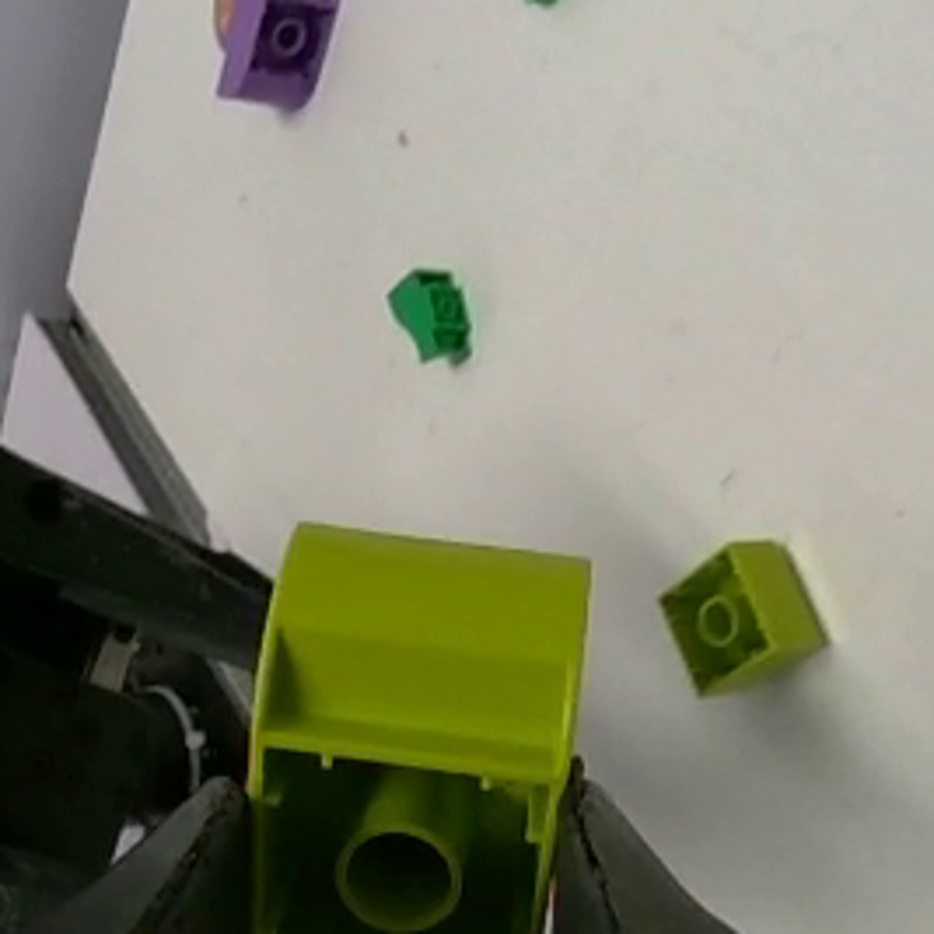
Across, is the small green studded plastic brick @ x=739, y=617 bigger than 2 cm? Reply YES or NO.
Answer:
YES
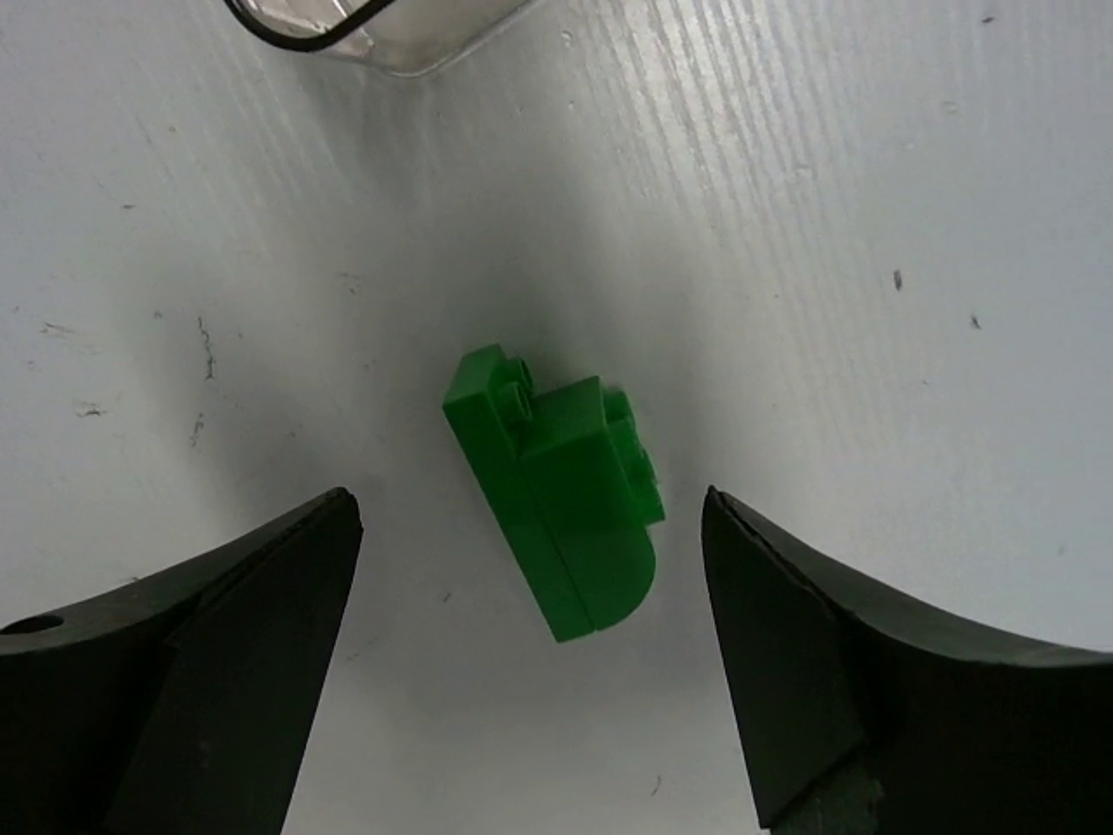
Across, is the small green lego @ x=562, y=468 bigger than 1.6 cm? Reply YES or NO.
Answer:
YES
